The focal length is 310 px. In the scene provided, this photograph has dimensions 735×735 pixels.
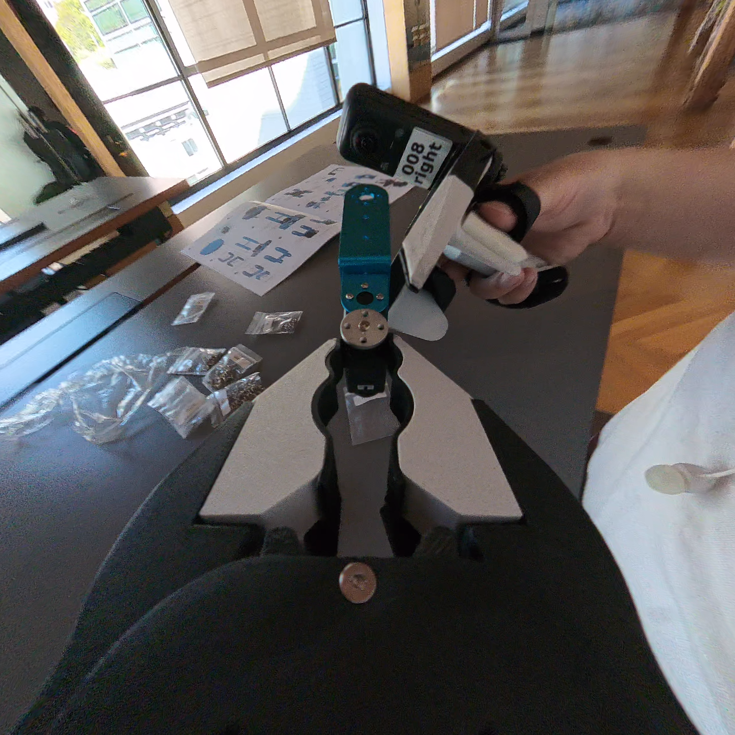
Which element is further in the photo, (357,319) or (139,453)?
(139,453)

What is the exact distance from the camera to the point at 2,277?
2.957ft

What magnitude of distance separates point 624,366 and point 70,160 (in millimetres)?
3558

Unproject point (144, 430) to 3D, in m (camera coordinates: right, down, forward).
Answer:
(-0.225, 0.064, 0.310)

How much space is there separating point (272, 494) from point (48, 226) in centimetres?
170.2

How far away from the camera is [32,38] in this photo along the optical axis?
6.062ft

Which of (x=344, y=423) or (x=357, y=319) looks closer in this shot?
(x=357, y=319)

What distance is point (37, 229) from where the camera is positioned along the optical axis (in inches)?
44.95

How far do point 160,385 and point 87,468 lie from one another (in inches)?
3.92

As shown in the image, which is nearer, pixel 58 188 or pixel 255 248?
pixel 255 248

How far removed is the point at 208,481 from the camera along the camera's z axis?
0.232 feet

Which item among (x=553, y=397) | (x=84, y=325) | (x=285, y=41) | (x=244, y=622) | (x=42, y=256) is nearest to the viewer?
(x=244, y=622)

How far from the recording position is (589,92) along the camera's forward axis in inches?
158.12

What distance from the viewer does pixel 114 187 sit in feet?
4.459

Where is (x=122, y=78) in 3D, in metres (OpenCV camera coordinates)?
(-2.129, -2.512, 2.682)

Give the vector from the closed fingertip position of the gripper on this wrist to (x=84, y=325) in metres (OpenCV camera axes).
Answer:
(-0.435, -0.051, 0.322)

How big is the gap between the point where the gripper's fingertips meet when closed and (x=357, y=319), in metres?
0.026

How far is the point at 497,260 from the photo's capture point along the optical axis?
15.1cm

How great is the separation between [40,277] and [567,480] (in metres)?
1.544

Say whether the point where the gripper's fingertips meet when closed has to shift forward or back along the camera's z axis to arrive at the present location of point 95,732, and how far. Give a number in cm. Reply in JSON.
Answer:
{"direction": "back", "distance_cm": 11.6}

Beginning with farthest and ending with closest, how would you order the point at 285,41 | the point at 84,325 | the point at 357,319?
1. the point at 285,41
2. the point at 84,325
3. the point at 357,319

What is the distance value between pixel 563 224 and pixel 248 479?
23.6 centimetres

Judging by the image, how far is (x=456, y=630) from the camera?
45 mm

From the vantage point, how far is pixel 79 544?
24.7 cm

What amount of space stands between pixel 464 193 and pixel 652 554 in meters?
0.207

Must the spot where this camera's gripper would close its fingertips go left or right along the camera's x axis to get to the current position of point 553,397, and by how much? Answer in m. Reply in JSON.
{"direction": "right", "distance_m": 0.149}

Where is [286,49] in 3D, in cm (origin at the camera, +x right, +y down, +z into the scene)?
(-98.0, -382.4, 371.3)
